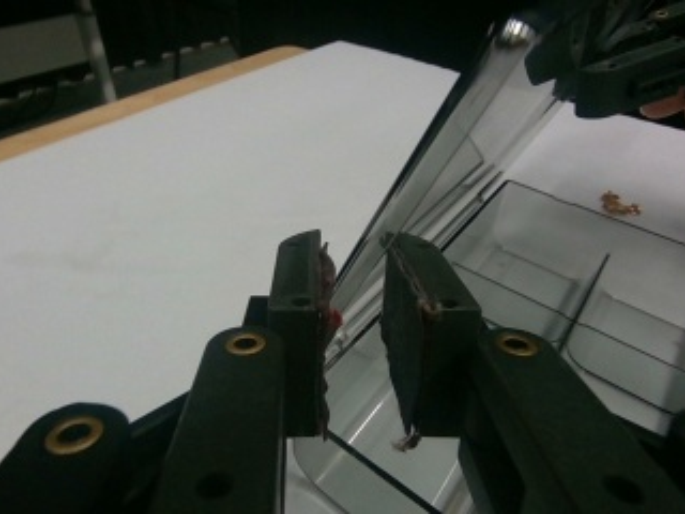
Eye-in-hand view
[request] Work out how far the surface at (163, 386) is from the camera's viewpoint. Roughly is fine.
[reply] I'd estimate 0.20 metres.
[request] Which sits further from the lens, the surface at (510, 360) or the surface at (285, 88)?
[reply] The surface at (285, 88) is the farther one.
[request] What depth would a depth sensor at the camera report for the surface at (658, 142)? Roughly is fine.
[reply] The surface at (658, 142) sits about 0.41 metres away.
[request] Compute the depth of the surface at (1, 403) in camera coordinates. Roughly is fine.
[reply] Depth: 0.19 metres.
